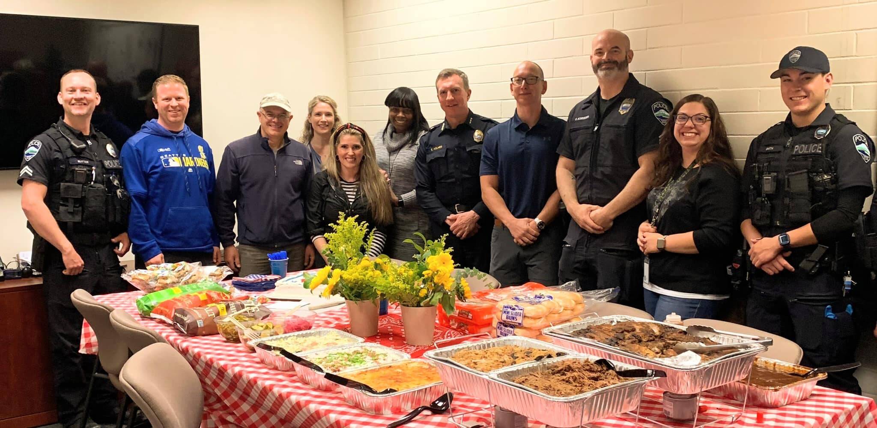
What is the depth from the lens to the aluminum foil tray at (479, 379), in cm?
165.6
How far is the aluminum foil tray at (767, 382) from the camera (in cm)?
171.7
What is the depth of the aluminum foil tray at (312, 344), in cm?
210.0
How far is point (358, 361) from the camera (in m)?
1.908
